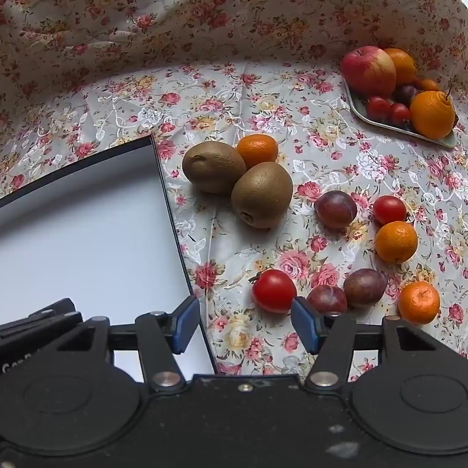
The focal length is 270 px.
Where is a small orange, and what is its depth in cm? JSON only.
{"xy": [419, 302], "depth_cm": 19.5}
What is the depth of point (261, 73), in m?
0.314
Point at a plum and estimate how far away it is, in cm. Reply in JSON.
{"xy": [335, 209], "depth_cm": 22.0}
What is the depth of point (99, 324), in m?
0.077
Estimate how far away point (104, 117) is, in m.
0.280
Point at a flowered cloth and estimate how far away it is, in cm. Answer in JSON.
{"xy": [240, 97], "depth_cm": 28.8}
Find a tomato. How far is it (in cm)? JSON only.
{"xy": [274, 291], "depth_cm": 19.9}
